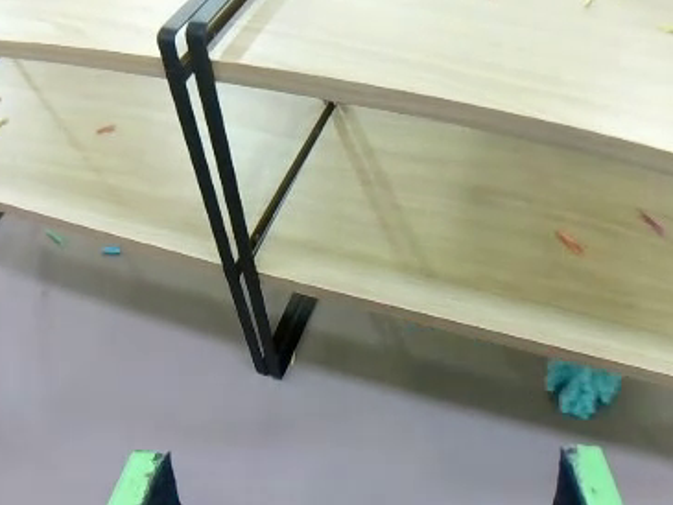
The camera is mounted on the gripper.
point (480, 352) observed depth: 60.3 cm.
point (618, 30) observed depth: 33.9 cm.
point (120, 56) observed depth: 34.9 cm.
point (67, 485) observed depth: 54.1 cm.
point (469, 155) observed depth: 53.6 cm.
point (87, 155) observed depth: 56.3 cm.
